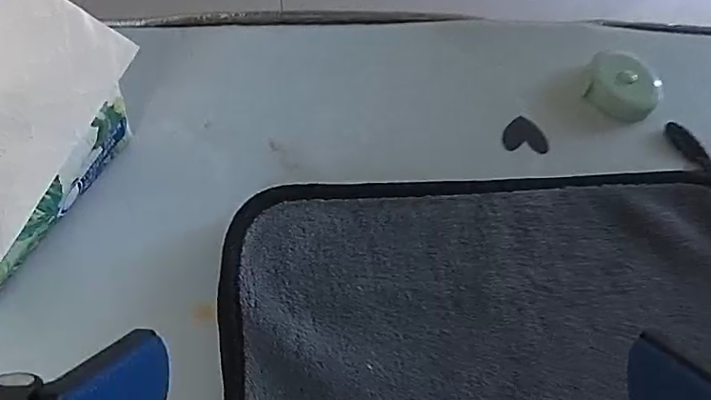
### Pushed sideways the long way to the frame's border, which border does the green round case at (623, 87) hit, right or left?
left

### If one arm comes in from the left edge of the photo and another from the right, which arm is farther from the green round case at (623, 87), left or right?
left

